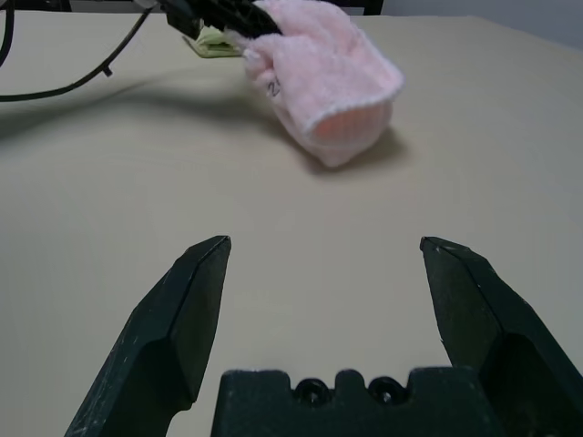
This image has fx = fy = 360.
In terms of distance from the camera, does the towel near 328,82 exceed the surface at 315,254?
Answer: Yes.
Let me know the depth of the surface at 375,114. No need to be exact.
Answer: The depth is 29 centimetres.
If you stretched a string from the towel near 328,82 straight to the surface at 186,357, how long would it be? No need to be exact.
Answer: Best guess: 26 centimetres.
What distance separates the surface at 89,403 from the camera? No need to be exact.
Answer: It's 6 centimetres away.
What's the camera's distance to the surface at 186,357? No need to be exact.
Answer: That's 8 centimetres.
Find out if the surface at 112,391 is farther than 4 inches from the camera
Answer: No.
